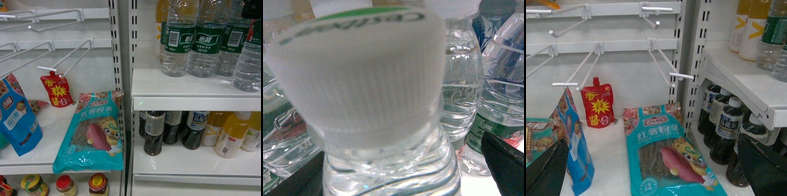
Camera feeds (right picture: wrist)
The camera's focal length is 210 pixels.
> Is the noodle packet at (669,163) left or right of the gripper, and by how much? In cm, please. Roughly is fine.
right: 8
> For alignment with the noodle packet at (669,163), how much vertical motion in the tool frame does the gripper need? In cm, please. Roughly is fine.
down: 31
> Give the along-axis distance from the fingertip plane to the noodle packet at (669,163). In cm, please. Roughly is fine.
27
